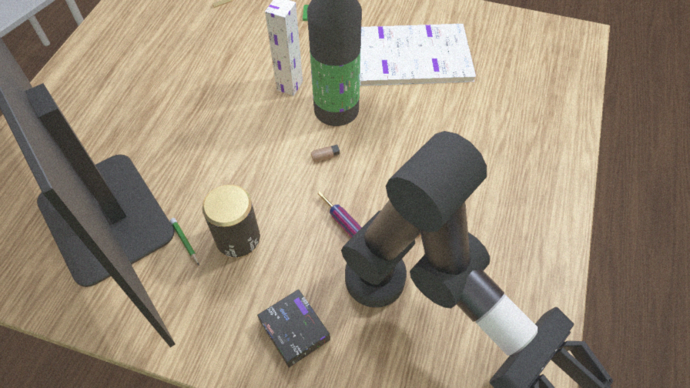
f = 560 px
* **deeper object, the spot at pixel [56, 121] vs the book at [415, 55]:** book at [415, 55]
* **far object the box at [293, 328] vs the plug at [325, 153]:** plug
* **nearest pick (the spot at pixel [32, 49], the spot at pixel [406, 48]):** spot at pixel [406, 48]
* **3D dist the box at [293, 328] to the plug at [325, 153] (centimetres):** 33.1
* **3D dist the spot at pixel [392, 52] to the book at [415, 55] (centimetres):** 4.8
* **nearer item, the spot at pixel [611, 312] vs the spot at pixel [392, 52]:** spot at pixel [392, 52]
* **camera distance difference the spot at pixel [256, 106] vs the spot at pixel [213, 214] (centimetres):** 26.3
